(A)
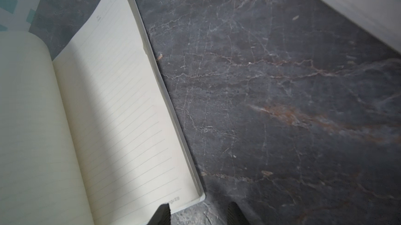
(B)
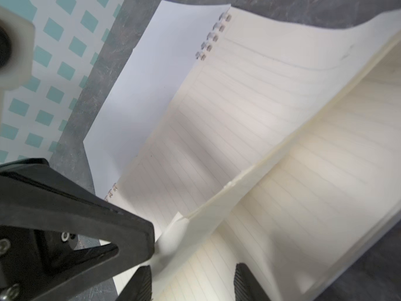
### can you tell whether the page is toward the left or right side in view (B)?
right

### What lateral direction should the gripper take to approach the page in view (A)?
left

